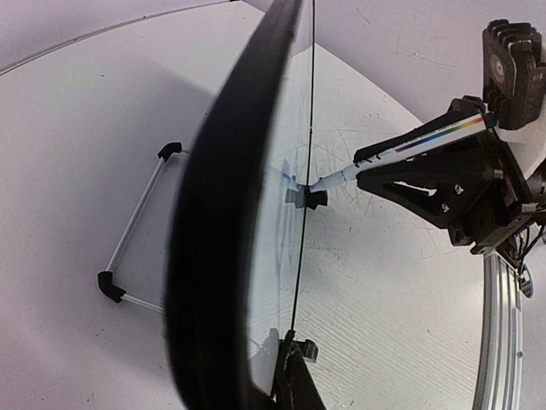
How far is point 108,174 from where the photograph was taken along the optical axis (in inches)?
9.75

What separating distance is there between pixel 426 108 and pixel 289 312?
0.600 m

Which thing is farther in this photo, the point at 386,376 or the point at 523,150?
the point at 386,376

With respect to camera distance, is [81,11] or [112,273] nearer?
[112,273]

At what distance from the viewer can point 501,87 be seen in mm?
119

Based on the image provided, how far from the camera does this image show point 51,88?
270mm

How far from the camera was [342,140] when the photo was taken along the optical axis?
421mm

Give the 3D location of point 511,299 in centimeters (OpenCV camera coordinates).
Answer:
(39.5, 15.9, 37.5)

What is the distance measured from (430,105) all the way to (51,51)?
0.743 meters

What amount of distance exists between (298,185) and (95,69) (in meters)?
0.298

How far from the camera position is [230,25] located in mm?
519

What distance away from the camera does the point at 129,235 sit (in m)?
0.227

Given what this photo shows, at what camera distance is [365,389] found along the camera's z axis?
22.8 centimetres

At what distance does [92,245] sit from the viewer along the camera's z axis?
0.683 ft

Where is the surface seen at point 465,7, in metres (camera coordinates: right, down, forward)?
(0.394, -0.399, 0.435)

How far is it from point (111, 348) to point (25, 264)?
0.094m

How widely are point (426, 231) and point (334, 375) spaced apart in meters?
0.252

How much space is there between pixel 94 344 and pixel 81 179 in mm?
144

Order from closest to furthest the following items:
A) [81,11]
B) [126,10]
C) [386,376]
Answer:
[386,376] < [81,11] < [126,10]

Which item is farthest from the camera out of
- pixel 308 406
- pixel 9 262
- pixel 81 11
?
pixel 81 11

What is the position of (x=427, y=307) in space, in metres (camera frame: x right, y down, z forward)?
(0.182, 0.121, 0.310)

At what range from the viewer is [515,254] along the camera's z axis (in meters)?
0.437

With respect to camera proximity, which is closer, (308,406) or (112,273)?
(308,406)
